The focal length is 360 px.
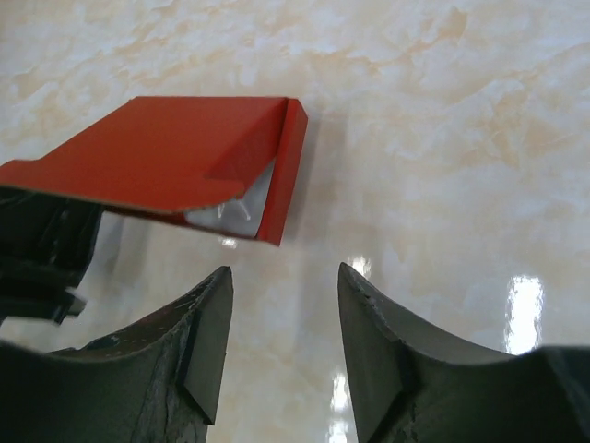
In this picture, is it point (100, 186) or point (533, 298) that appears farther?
point (533, 298)

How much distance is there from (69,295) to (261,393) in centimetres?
12.4

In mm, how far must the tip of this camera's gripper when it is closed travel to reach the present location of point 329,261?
71

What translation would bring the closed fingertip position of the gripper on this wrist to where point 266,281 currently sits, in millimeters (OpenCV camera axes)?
(-14, 15, 76)

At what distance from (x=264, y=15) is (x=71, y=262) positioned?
0.209 m

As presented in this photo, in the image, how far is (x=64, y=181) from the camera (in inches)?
6.64

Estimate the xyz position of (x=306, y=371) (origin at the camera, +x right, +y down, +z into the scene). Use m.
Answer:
(0.007, 0.085, 0.210)

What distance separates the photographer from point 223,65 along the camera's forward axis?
0.852ft

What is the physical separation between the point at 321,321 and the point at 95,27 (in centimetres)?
30.7

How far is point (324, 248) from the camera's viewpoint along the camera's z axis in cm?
21.7

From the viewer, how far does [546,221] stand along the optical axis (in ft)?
0.607

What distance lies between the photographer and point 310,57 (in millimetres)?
240

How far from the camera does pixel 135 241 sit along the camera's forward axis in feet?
0.849

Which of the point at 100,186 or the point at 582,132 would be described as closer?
the point at 100,186

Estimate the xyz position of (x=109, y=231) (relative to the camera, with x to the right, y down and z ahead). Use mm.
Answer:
(-138, 5, 267)

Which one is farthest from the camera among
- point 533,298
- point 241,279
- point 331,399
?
point 241,279

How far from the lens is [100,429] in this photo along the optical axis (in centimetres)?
4.9

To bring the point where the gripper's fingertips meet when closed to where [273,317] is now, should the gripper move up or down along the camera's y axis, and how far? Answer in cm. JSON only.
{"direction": "down", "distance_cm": 3.6}

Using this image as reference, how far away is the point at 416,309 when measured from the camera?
0.647 feet

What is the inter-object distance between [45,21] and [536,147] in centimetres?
40.7

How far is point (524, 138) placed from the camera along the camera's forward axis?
0.636 ft

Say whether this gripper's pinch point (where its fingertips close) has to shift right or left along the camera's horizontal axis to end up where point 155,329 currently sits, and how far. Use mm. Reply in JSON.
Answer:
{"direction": "left", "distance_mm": 28}

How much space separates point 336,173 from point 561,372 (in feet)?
0.640

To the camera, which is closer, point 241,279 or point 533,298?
point 533,298

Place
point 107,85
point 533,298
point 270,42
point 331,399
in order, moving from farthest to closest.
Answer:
point 107,85 → point 270,42 → point 331,399 → point 533,298

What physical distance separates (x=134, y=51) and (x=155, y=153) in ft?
0.548

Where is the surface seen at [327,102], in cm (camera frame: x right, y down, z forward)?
(2.1, -7.8, 23.1)
